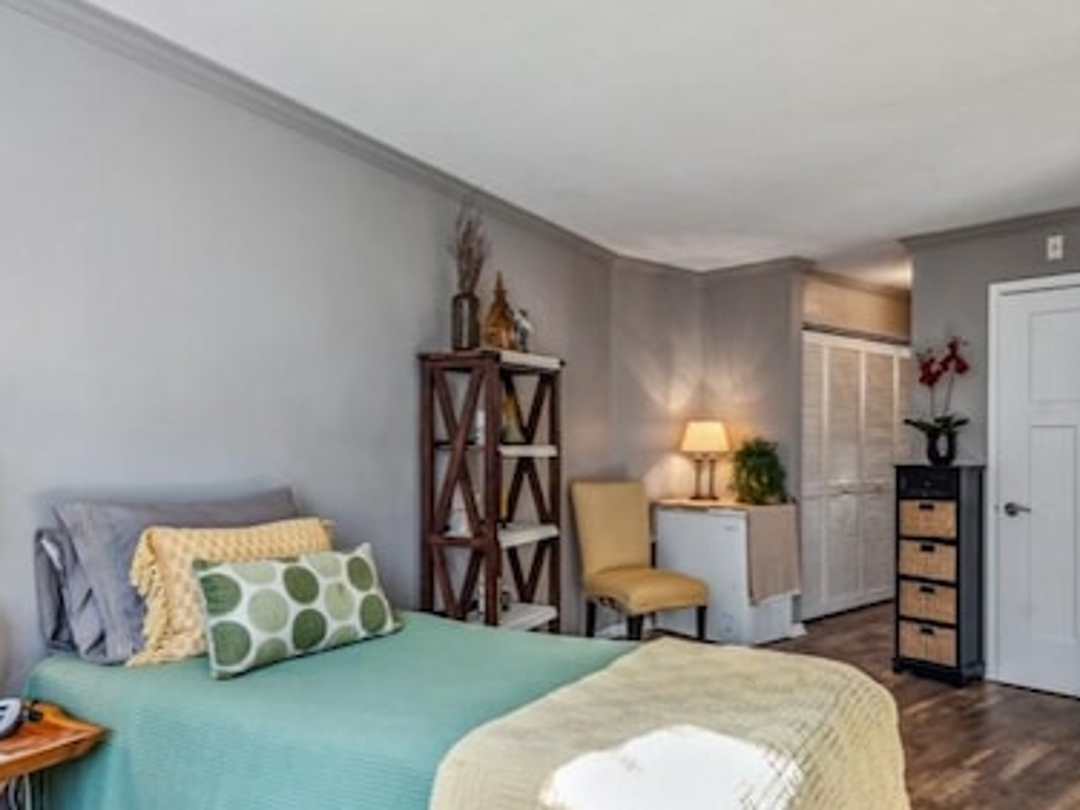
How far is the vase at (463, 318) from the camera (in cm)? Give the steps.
Edges: (465, 292), (465, 350)
Real span ~ 24.8 cm
Apparent span = 350 - 292 = 58 px
Focal length ~ 870 px
Distance from the camera = focal length * real span / apparent span = 870 * 24.8 / 58 = 372.0 cm
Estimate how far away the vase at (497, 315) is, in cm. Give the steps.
Edges: (499, 272), (494, 349)
Real span ~ 33.4 cm
Apparent span = sqrt((499 - 494)**2 + (349 - 272)**2) = 77 px
Distance from the camera = focal length * real span / apparent span = 870 * 33.4 / 77 = 377.4 cm
